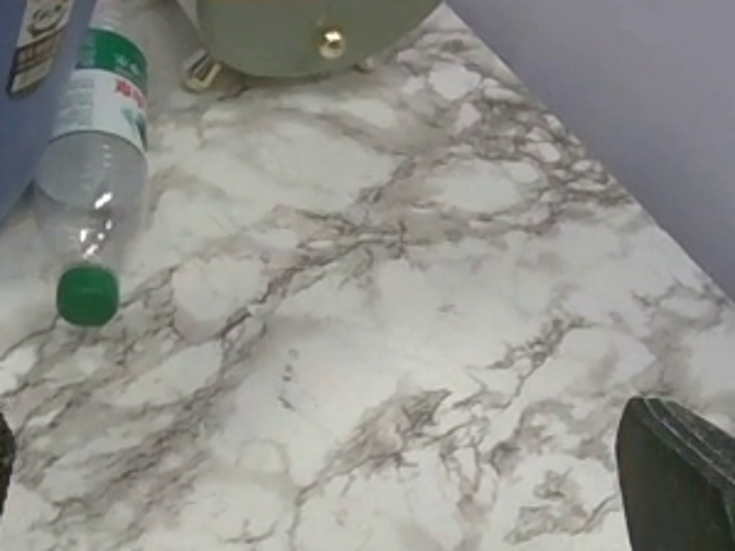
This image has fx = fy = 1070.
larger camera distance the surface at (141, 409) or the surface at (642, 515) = surface at (141, 409)
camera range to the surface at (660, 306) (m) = 0.794
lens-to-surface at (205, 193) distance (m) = 0.684
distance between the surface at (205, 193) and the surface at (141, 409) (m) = 0.173
